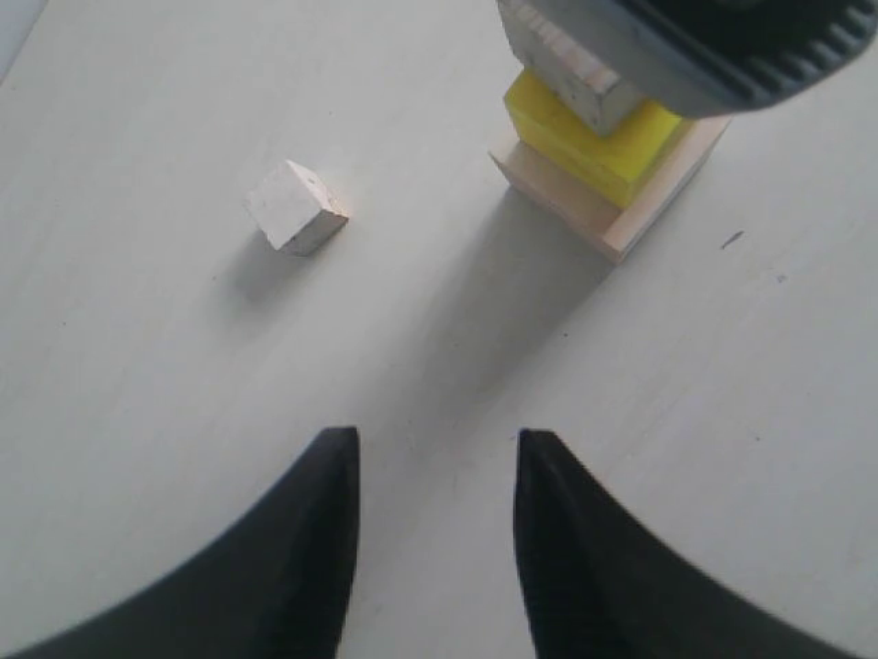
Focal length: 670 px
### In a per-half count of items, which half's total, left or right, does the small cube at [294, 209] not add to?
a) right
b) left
a

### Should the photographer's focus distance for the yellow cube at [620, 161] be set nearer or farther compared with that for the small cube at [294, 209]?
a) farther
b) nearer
b

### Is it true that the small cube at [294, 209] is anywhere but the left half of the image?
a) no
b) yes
a

